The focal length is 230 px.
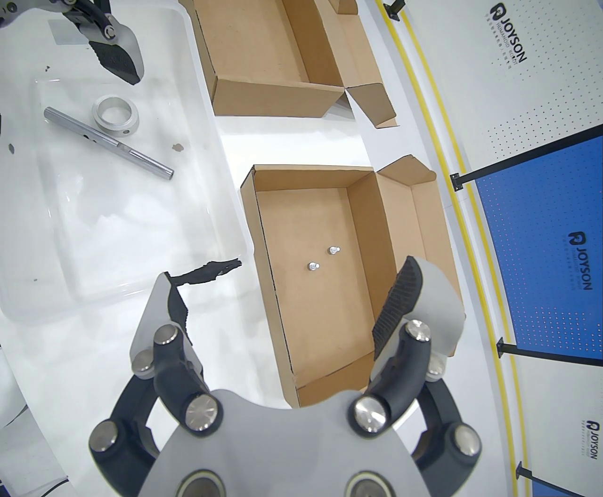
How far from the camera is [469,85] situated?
153.9cm

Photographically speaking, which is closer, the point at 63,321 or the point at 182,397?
the point at 182,397

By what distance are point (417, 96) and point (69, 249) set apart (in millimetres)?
2238

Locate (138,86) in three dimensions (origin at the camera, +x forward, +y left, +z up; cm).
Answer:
(28.5, 21.0, 21.4)

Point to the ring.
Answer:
[114,111]

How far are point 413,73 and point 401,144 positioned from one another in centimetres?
68.4

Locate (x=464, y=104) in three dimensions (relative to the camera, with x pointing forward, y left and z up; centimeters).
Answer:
(162.3, -130.9, 109.3)

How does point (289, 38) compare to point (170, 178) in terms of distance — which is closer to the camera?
point (170, 178)

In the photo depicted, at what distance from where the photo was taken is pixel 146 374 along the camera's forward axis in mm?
75

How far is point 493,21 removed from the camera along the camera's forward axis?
1.25 meters

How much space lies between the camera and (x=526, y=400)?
191.5 centimetres

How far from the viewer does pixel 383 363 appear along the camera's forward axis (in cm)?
7.5

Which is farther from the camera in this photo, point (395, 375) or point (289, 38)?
point (289, 38)

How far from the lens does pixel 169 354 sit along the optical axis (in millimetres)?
74

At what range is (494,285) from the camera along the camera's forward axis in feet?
6.16

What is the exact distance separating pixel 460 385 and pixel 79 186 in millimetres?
2269

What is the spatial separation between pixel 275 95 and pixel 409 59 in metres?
2.04

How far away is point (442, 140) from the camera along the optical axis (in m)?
1.77
